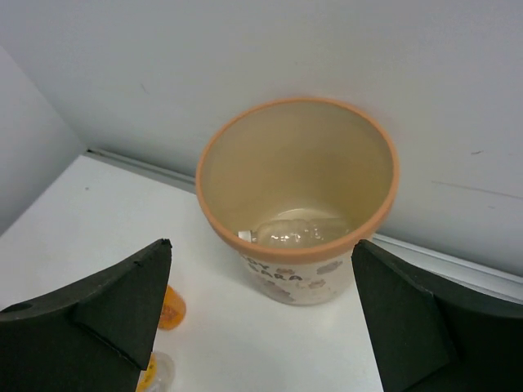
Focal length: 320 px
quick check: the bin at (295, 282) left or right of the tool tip Right, judging by the image.
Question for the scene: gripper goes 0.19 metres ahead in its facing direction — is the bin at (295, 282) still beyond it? No.
